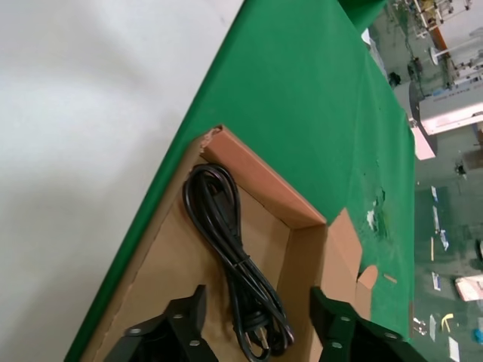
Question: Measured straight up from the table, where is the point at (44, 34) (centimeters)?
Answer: 0.0

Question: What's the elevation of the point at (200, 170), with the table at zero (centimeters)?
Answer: 1.9

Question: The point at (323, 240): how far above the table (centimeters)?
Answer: 4.5

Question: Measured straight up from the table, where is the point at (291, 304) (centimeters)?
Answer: 1.9

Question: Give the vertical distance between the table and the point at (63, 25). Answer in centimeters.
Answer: 0.0

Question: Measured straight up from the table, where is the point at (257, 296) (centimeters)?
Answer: 3.4

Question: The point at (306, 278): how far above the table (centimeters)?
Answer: 3.1

